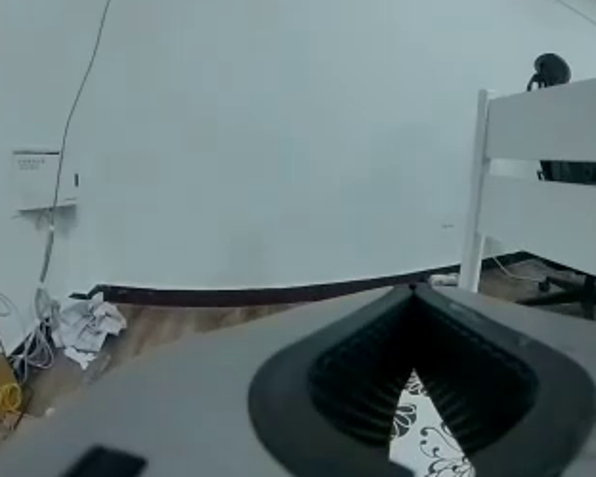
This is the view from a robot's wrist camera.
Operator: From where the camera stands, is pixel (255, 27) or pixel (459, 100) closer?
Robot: pixel (255, 27)
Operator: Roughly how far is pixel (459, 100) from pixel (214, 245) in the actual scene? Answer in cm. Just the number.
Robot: 137.7
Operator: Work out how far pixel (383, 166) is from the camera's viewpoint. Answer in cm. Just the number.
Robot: 128.0
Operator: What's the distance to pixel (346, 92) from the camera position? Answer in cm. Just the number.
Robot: 115.6
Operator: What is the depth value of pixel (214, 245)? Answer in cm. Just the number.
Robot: 131.3
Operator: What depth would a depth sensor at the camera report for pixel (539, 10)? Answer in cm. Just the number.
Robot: 103.7
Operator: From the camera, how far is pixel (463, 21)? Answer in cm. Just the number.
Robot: 106.4
